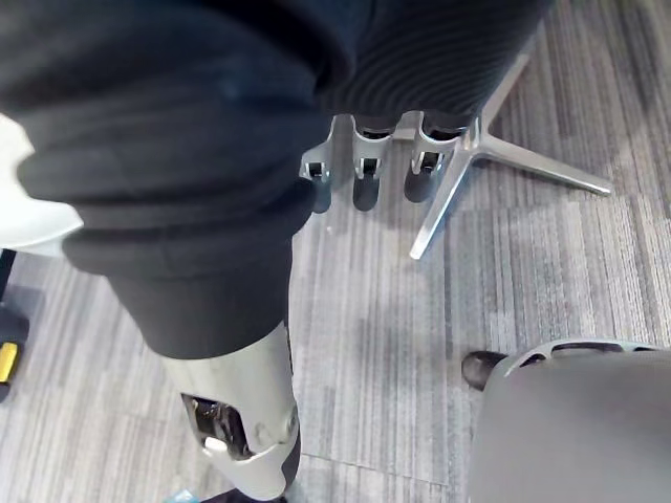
Distance, the surface at (383, 119) to the surface at (366, 449)? Use a full sentence.
=> distance from the surface at (383, 119) to the surface at (366, 449) is roughly 584mm
Distance, the surface at (371, 105) to the surface at (587, 150)? Use a full sentence.
=> distance from the surface at (371, 105) to the surface at (587, 150) is roughly 702mm
Distance, the surface at (78, 396) to the surface at (473, 97)? Use a full sentence.
=> distance from the surface at (78, 396) to the surface at (473, 97) is roughly 1148mm
ok so the surface at (194, 298) and the surface at (587, 150), which one is further away from the camera in this shot
Use a full sentence.
=> Measured from the camera, the farther of the surface at (194, 298) and the surface at (587, 150) is the surface at (587, 150).
